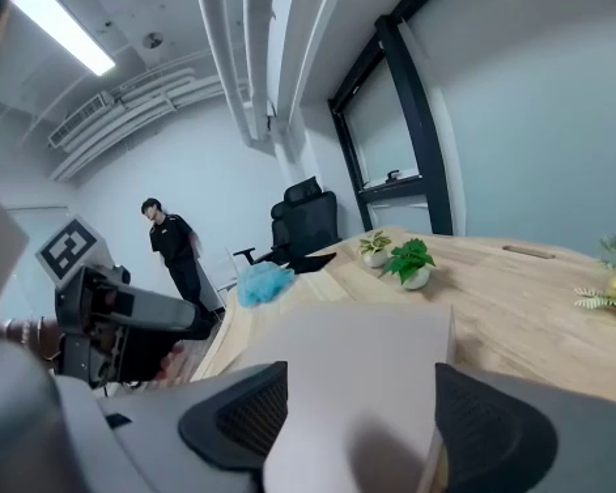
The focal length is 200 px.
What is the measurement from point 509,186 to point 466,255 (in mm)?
492

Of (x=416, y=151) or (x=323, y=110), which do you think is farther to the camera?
(x=323, y=110)

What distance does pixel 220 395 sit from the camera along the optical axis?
0.054 meters

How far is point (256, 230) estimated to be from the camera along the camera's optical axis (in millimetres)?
2643

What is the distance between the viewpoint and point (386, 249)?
49.9 cm

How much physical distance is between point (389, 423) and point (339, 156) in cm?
182.1

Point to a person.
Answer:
[168, 249]

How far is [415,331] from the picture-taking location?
15.7 centimetres

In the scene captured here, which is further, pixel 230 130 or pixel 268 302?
pixel 230 130

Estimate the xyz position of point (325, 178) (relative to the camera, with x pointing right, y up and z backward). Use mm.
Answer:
(133, 584, -1664)

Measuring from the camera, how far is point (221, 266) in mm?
2589

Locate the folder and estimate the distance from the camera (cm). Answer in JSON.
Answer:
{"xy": [372, 353], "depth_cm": 15.7}

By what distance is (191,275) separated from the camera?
237.1cm

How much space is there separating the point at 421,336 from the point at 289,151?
241.7cm

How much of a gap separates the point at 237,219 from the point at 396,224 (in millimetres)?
2003

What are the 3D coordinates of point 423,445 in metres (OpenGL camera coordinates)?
(0.059, -0.113, -0.066)

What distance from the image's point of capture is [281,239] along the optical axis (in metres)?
2.244

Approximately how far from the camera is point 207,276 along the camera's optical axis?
8.354ft

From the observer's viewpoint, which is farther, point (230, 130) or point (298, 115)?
point (230, 130)
